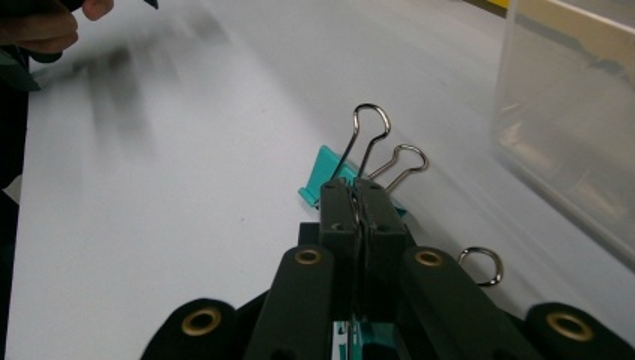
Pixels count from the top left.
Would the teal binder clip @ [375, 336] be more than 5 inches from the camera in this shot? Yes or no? no
